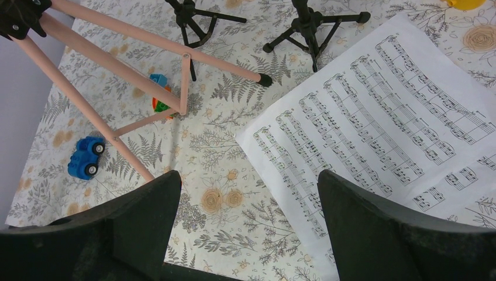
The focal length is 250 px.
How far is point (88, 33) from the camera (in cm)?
75.0
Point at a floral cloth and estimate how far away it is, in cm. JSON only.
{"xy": [234, 240], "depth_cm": 38.5}
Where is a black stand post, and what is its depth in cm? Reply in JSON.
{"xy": [310, 19], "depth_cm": 33.0}
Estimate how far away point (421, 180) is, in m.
0.307
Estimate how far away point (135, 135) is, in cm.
53.8
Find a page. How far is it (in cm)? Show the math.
Pixel: (383, 121)
Edges: (279, 205), (471, 77)
Size in the image = √((471 − 279)² + (205 − 77)²) = 231 px
Physical size ≈ 29.8 cm
Distance from the camera = focal length × physical size / size in the image = 250 × 29.8 / 231 = 32.3 cm
